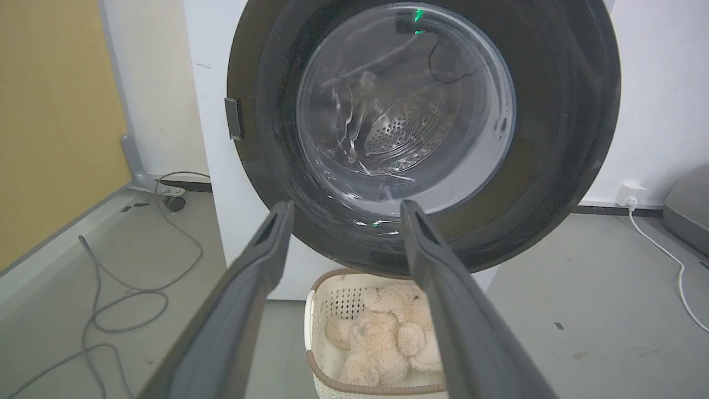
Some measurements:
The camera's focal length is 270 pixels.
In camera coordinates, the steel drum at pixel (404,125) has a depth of 48.9 centimeters.
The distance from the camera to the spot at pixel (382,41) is 40.5 centimeters.
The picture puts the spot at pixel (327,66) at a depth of 42.0 centimeters.
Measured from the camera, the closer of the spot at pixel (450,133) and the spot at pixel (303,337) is the spot at pixel (450,133).
